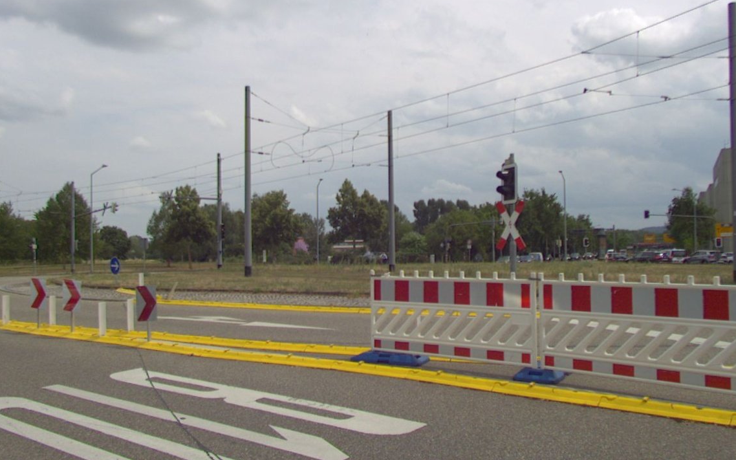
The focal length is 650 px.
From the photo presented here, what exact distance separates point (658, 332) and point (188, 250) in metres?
66.2

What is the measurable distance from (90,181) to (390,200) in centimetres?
3958

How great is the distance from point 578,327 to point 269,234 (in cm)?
6627

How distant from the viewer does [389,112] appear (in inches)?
1390

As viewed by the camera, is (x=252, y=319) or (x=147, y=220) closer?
(x=252, y=319)

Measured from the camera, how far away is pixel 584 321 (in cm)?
1059

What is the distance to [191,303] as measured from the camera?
48.3 ft

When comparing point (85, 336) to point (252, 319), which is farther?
point (252, 319)

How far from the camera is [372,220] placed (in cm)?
7775

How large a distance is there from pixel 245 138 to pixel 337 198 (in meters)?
47.5

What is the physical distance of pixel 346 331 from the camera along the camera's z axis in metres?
9.90

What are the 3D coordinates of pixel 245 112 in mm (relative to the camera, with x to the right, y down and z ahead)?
(-5726, -5314, 29773)

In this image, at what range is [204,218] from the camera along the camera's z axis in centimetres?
6925

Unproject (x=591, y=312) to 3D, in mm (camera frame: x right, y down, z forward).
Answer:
(3967, 1433, 11759)

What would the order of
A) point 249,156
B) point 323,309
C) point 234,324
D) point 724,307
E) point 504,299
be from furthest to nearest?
point 249,156, point 323,309, point 234,324, point 504,299, point 724,307

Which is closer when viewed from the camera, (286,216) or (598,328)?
(598,328)

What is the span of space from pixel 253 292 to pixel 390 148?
20.1 metres

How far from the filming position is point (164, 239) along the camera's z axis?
2788 inches

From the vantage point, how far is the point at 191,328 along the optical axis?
10.4 metres

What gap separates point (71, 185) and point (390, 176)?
38.9 meters

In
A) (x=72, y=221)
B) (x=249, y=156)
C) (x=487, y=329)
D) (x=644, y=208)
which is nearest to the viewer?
(x=487, y=329)

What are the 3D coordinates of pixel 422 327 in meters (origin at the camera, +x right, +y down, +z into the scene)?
(0.84, 1.50, 10.27)

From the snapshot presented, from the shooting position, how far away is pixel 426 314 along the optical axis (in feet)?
38.5
